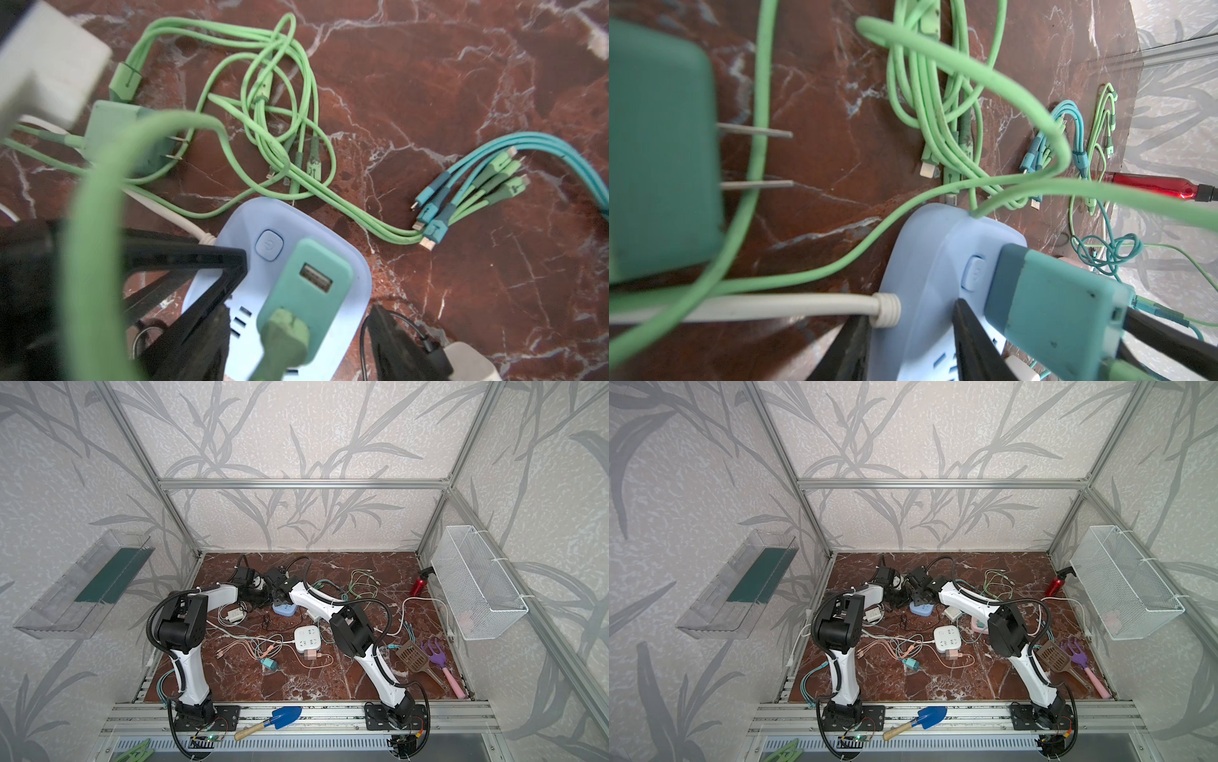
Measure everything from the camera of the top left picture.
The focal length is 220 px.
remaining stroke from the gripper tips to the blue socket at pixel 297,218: 5.0 cm.
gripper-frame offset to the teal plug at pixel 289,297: 0.2 cm to the left, 1.6 cm up and 0.5 cm back.
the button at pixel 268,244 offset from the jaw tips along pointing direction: 4.1 cm.
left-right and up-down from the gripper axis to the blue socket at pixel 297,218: 0.2 cm to the right and 1.4 cm up.
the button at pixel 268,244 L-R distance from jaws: 1.5 cm to the left.
